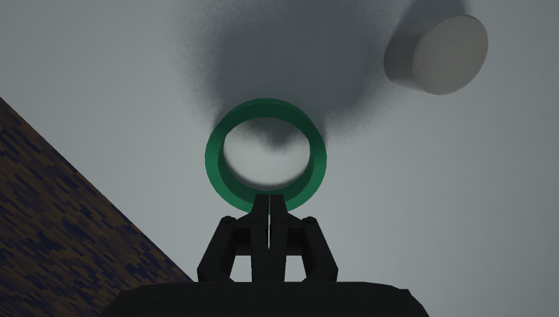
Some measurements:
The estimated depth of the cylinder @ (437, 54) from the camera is 14.1 cm.
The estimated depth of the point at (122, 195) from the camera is 22.2 cm.
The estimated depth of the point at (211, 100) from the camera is 19.0 cm.
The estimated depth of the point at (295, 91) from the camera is 19.0 cm.
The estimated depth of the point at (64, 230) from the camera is 103.7 cm.
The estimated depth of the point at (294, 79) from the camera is 18.6 cm.
